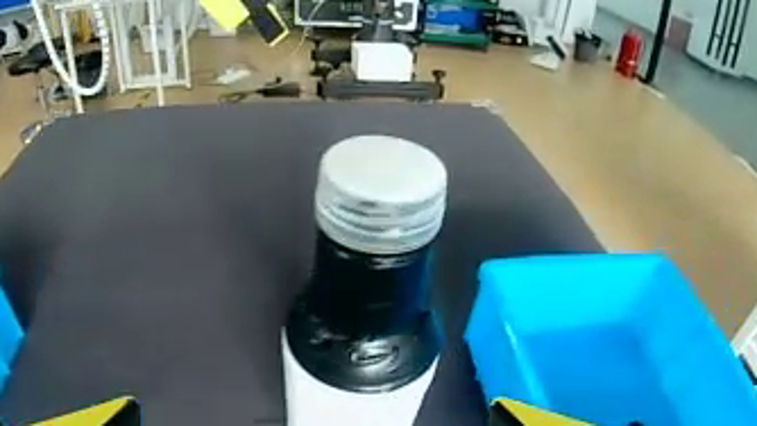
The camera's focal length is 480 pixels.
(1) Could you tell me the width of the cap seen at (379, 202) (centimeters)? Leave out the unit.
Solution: 3.8
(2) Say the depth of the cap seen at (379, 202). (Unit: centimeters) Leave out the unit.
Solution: 13.5
